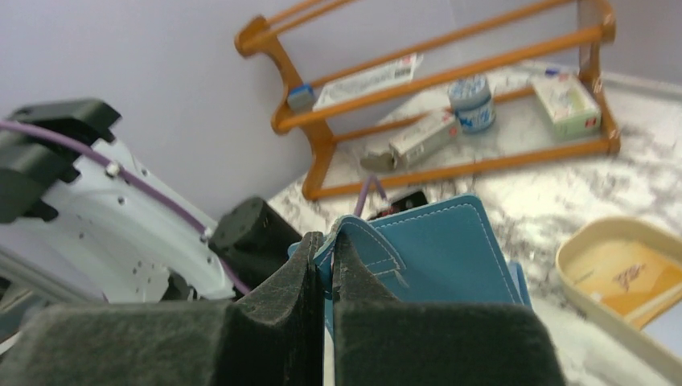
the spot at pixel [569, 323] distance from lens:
14 inches.
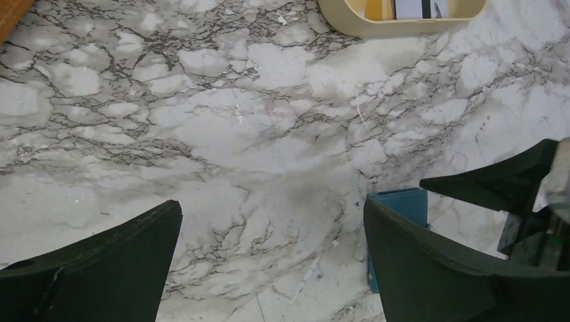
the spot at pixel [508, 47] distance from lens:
16 inches.
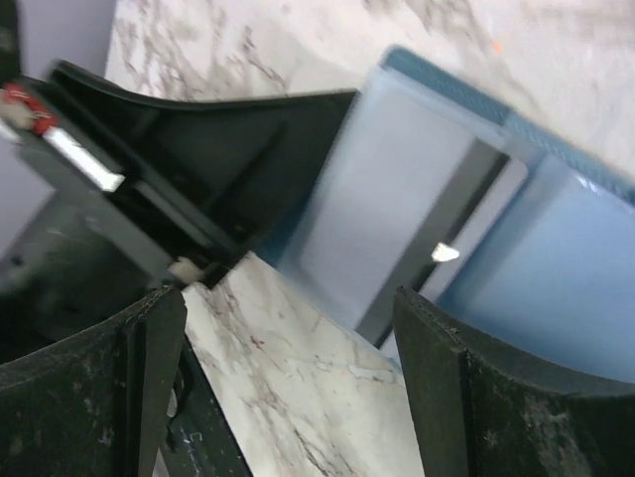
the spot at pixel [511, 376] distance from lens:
3 inches.
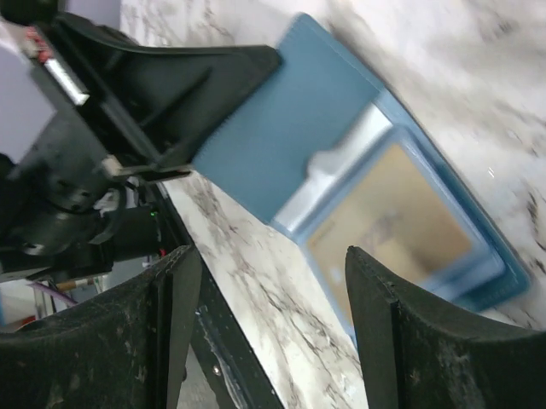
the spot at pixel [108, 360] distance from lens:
3 inches.
